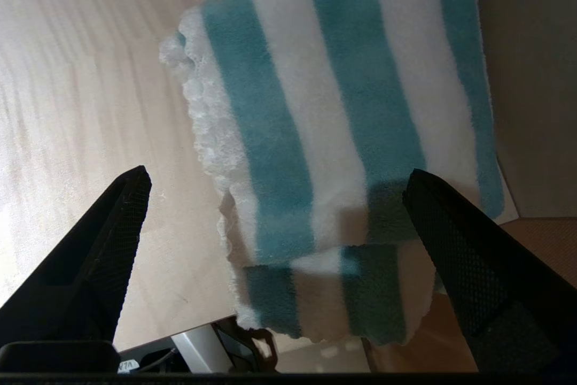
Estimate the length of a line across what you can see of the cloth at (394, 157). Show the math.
Real size ≈ 14.9 cm
Endpoints: (215, 185), (494, 143)
Size in pixels = √((494 − 215)² + (185 − 143)²) = 282 px
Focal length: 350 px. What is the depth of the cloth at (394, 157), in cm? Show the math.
Distance from the camera = focal length × real size ÷ size in pixels = 350 × 14.9 ÷ 282 = 18.5 cm
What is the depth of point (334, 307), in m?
0.191
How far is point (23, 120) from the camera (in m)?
0.239
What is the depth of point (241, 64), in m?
0.180
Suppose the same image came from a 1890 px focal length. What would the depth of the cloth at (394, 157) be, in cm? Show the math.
Distance from the camera = focal length × real size ÷ size in pixels = 1890 × 14.9 ÷ 282 = 99.9 cm
